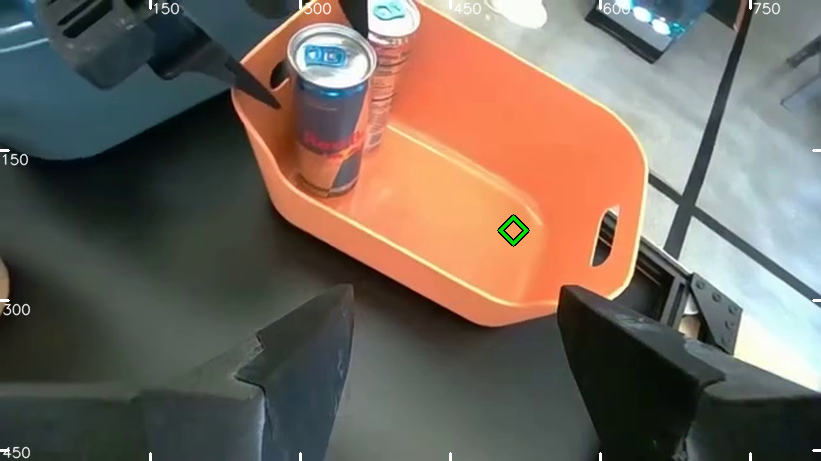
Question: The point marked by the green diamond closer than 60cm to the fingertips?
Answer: Yes.

